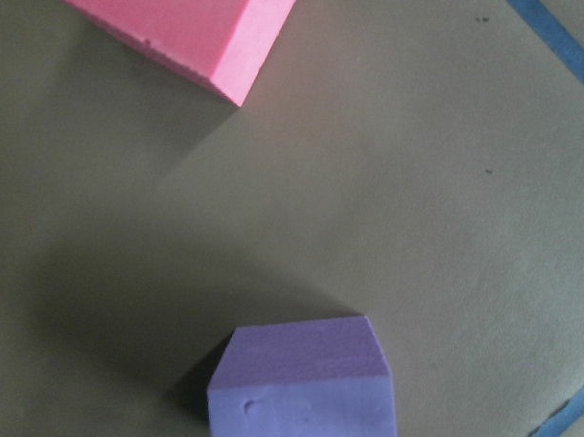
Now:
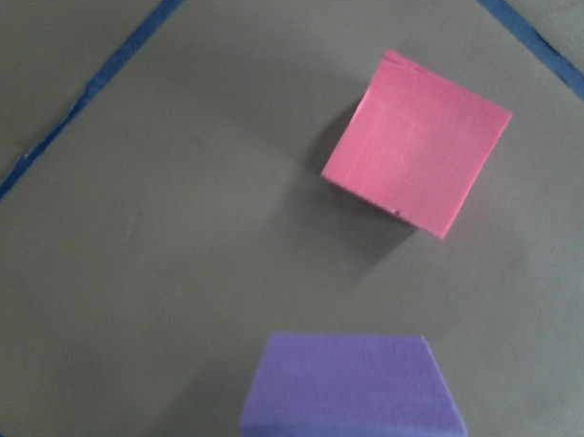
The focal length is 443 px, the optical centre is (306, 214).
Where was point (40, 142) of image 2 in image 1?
out of view
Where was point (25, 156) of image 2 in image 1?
out of view
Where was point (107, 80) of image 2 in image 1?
out of view
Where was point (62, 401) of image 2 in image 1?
out of view
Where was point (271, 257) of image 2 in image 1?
[51, 146]
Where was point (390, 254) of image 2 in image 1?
[205, 140]
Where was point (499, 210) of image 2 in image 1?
[339, 82]
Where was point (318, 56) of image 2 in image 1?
out of view
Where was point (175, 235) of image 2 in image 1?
out of view
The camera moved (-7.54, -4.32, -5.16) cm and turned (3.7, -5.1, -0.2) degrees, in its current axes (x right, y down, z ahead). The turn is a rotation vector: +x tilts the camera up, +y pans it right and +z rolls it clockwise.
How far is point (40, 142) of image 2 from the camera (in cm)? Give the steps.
Same point in image 1: out of view, so can't triangulate
Estimated depth: about 27.2 cm
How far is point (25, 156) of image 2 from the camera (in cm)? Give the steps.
Same point in image 1: out of view, so can't triangulate
Estimated depth: about 27.3 cm
